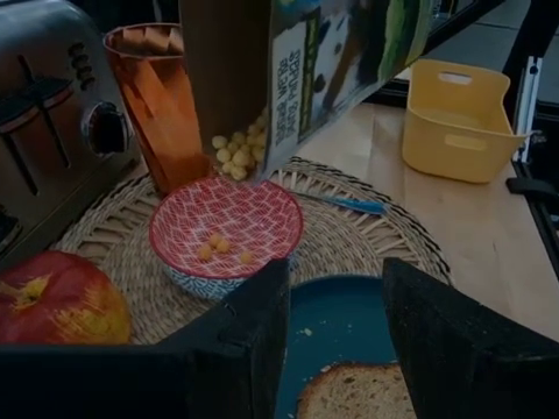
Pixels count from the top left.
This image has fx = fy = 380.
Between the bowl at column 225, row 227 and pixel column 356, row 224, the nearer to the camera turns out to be the bowl at column 225, row 227.
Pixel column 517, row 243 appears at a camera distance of 39 centimeters.
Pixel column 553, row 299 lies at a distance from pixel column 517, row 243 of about 7 centimeters.
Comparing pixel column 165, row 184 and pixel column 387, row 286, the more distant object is pixel column 165, row 184.
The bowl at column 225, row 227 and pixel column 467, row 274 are 24 centimeters apart.
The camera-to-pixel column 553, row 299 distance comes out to 33 centimeters.
